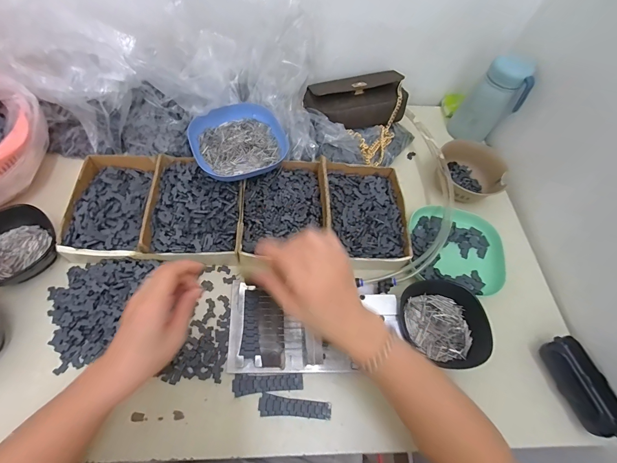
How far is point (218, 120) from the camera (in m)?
0.483
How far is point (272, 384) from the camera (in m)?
0.383
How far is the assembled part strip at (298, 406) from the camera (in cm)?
37.4
